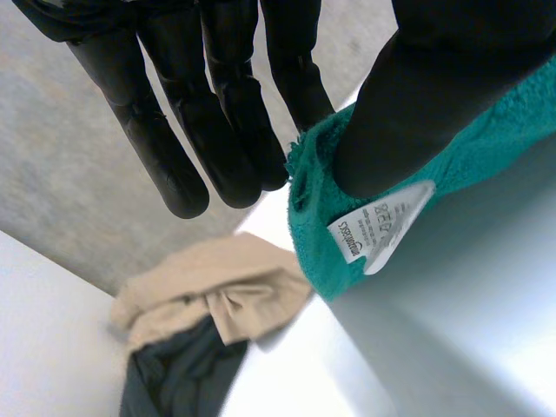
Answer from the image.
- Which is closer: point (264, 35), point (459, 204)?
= point (459, 204)
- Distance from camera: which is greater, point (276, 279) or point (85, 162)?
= point (85, 162)
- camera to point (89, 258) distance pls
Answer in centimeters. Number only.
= 70.1
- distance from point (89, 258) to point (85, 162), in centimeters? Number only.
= 19.9
